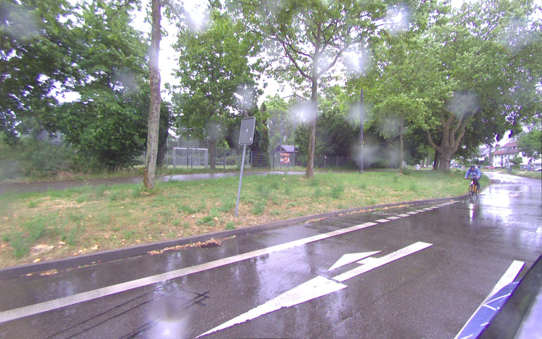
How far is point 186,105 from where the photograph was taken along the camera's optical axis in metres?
20.8

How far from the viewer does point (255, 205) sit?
781cm

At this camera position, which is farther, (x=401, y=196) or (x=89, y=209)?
(x=401, y=196)

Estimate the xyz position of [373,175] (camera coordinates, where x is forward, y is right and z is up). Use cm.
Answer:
(1951, 737, -62)

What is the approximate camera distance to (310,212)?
839 centimetres

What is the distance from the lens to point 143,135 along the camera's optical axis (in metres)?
16.4

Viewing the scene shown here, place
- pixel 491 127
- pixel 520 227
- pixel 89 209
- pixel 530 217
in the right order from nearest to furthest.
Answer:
1. pixel 89 209
2. pixel 520 227
3. pixel 530 217
4. pixel 491 127

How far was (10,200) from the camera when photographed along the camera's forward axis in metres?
6.63

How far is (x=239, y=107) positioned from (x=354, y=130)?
1665 cm

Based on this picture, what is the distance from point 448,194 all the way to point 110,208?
560 inches

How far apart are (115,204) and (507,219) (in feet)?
34.8

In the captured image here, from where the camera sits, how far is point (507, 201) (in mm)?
12045

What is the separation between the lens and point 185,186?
9941mm

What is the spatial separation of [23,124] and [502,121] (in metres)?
41.9

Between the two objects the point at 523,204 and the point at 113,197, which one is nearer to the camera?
the point at 113,197

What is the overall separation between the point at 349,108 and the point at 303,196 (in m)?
20.3

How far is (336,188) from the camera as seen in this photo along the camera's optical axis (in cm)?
1075

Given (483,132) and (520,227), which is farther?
(483,132)

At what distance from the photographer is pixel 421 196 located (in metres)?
12.4

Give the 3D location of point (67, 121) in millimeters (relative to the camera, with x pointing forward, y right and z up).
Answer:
(13201, -9423, 2048)

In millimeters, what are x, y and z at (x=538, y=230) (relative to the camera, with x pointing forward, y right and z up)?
(6560, 6354, -1456)

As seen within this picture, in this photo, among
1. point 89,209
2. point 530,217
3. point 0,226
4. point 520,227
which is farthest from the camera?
point 530,217

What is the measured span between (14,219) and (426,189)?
15.4 m
